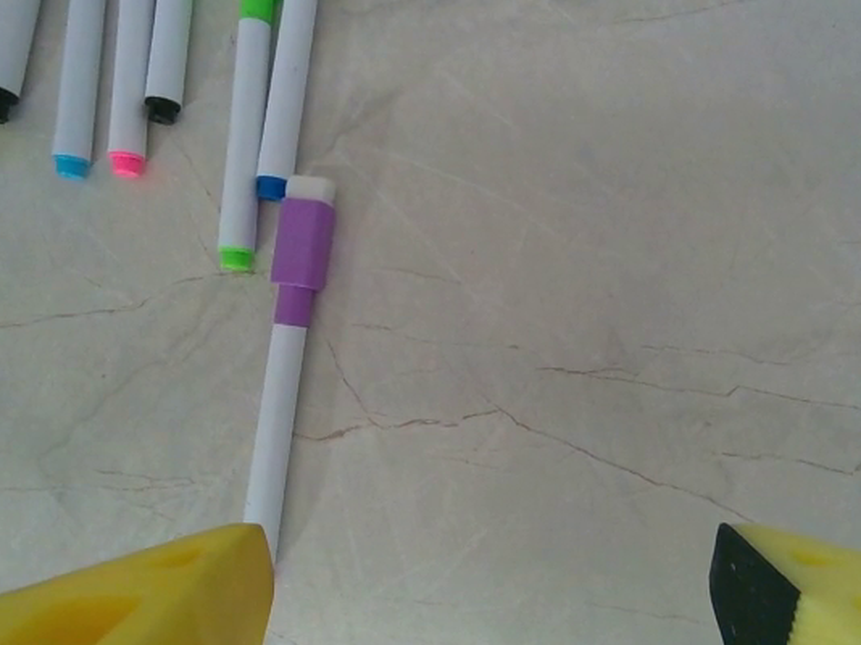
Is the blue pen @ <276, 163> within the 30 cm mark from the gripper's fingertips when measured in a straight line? yes
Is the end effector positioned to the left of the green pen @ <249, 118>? no
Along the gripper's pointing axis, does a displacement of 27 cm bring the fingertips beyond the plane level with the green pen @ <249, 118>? yes
